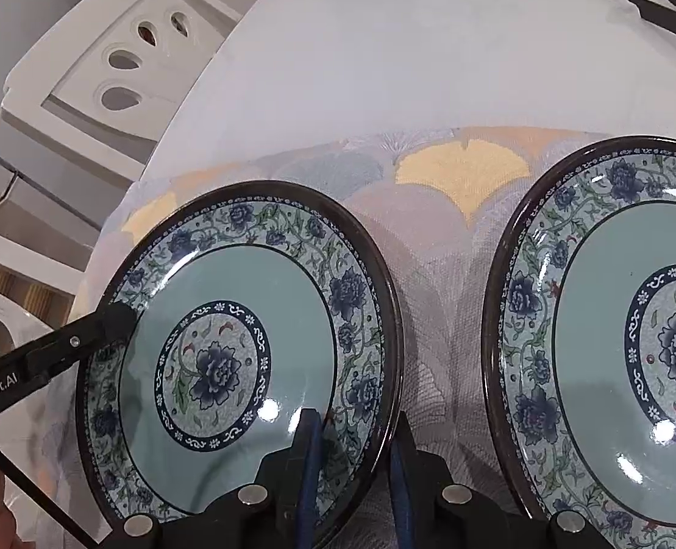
what depth is pixel (636, 194) at
Answer in a sentence.

That's 112 millimeters.

Say the depth of pixel (63, 110). Tell me briefly.

Roughly 302 millimeters from the viewpoint.

Pixel (63, 110) and pixel (345, 332): distance? Tell me briefly.

About 406 millimeters apart.

What depth does the camera see pixel (345, 332) at? Tell me briefly.

Somewhere near 131 millimeters.

What is the depth value of pixel (191, 534)? Tell me briefly.

Depth: 61 millimeters.

If you stretched a string from pixel (639, 524) straight to pixel (191, 534), how long would it be? Tell me briefly.

Best guess: 129 millimeters.

